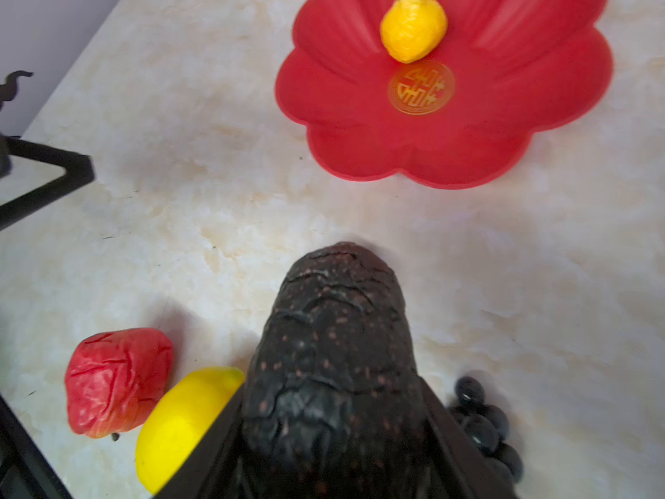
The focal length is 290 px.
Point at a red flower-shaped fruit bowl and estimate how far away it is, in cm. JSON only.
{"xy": [442, 118], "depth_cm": 25.9}
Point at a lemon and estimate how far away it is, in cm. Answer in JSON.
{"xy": [186, 412], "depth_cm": 18.4}
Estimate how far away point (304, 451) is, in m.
0.061
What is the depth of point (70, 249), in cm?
34.2
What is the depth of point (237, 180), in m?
0.304
